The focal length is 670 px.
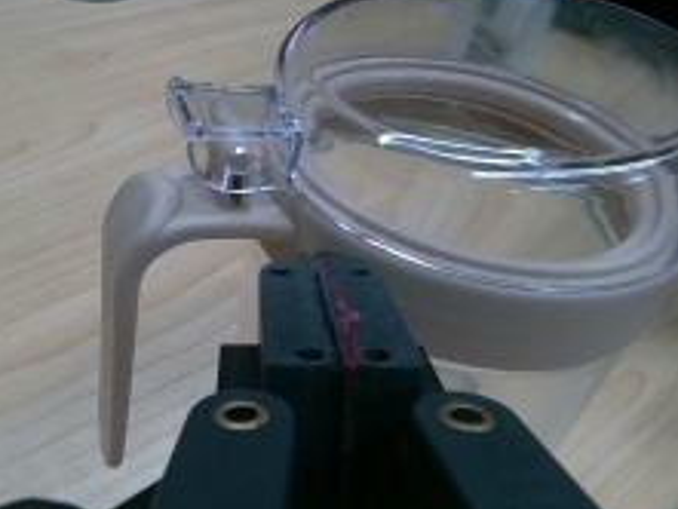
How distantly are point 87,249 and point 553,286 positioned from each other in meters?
0.169

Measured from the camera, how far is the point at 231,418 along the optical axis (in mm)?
72

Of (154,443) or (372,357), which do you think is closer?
(372,357)

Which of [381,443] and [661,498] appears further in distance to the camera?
[661,498]

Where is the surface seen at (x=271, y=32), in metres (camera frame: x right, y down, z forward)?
(-0.042, -0.133, 0.400)

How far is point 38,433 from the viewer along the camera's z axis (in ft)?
0.540

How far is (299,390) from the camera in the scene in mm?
78

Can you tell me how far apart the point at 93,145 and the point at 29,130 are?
0.100 feet

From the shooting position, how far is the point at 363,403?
78 millimetres

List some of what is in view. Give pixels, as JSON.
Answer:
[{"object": "handle", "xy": [136, 286]}]

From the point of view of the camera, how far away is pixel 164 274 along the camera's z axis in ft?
0.722

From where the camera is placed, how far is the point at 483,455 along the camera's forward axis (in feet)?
0.218

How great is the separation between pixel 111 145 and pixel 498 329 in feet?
0.732

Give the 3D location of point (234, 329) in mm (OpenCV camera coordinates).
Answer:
(-33, 24, 207)

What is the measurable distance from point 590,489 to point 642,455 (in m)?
0.023

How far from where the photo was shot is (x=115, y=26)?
0.372 metres

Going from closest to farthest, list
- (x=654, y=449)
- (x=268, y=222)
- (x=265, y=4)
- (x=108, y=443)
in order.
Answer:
(x=268, y=222)
(x=108, y=443)
(x=654, y=449)
(x=265, y=4)

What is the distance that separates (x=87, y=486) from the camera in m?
0.157
